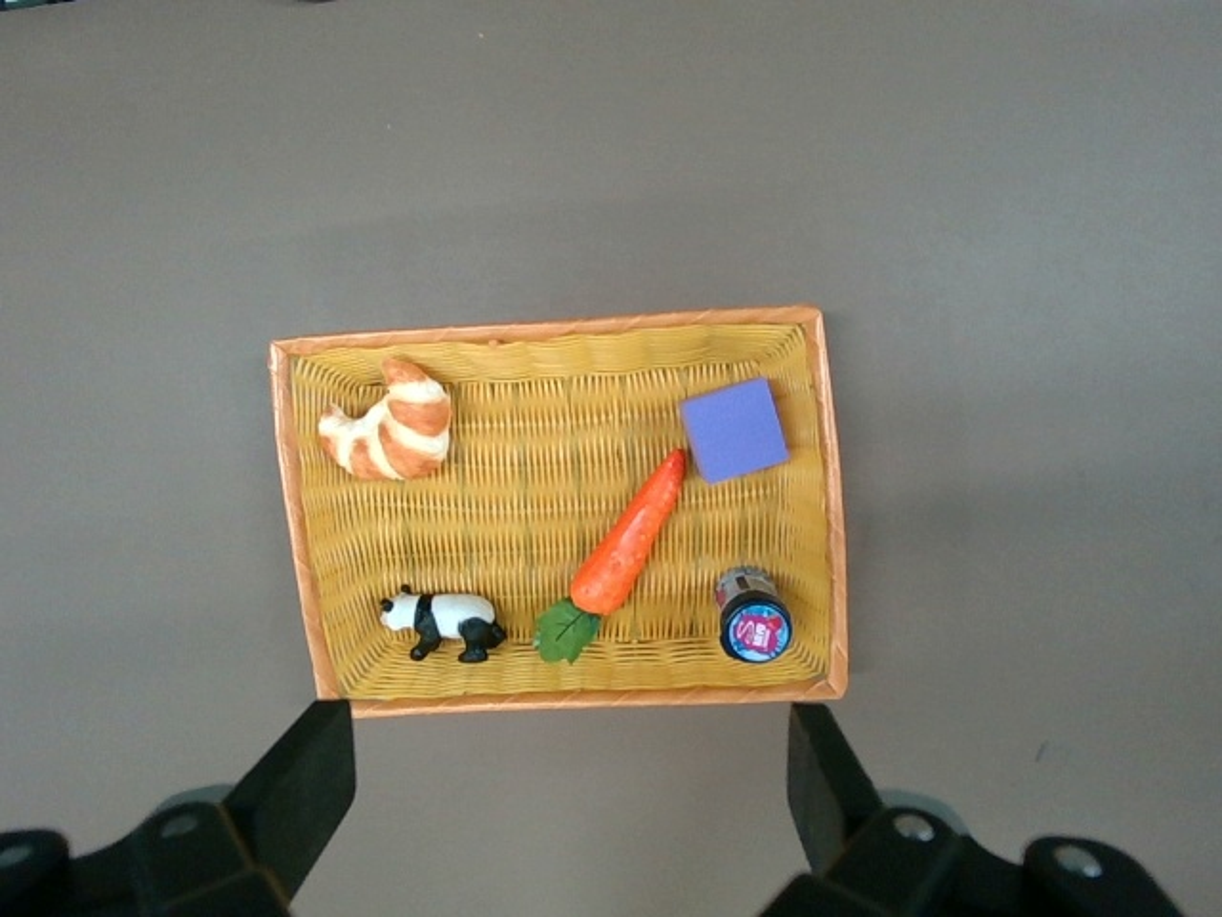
Suppose the croissant gets flicked horizontally so it leaves the picture as soon as possible. Does it go left or right?
left
Moving the croissant away from the photo's centre by pushing: which side is the pusher on, right or left?
right
